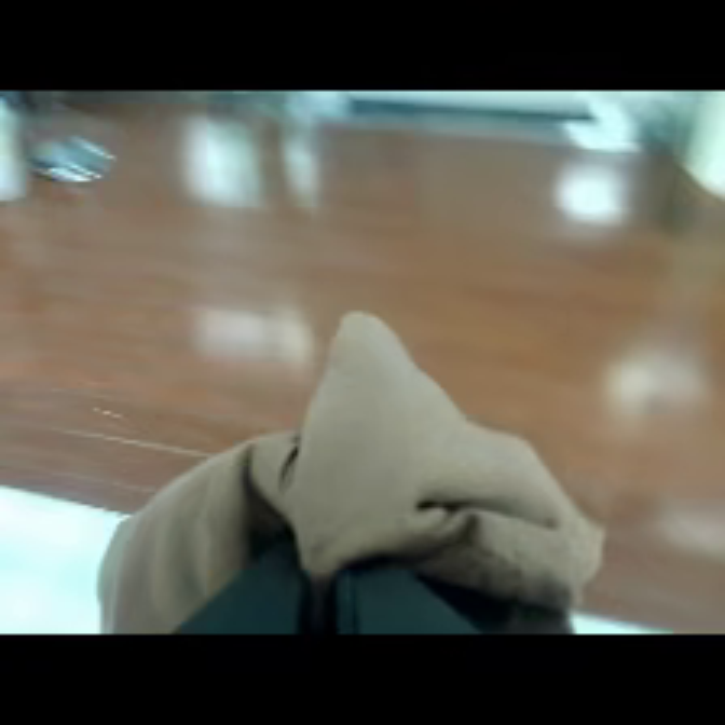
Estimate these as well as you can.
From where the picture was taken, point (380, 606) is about 5.7 in away.
